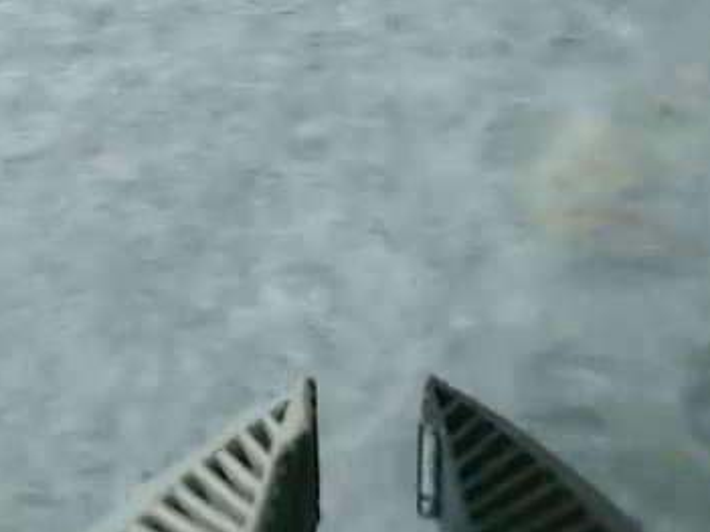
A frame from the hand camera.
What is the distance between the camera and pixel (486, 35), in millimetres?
Maybe 205 millimetres.
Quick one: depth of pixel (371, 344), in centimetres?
Roughly 18.5 centimetres.
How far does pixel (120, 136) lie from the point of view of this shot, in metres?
0.211 metres, roughly.
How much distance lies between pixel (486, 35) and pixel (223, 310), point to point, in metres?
About 0.085 metres apart.
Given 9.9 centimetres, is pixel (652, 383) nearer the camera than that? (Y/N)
N
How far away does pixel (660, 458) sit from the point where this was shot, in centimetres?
About 16.9 centimetres from the camera.
